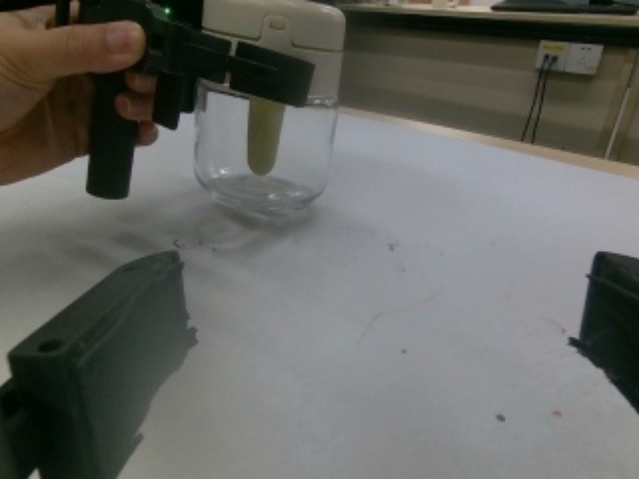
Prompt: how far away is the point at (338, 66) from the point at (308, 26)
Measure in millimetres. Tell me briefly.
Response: I get 29 millimeters.

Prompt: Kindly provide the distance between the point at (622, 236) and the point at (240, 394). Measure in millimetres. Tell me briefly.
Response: 254 millimeters or so.

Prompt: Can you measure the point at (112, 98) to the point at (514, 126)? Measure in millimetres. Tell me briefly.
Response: About 1426 millimeters apart.

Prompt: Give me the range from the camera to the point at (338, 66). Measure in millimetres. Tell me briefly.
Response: Somewhere near 247 millimeters.

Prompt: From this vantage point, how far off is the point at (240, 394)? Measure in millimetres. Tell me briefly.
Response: Maybe 172 millimeters.

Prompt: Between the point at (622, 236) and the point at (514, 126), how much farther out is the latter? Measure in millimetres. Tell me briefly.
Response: Around 1142 millimeters, I think.

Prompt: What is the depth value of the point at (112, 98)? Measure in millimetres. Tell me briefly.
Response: Estimated at 244 millimeters.

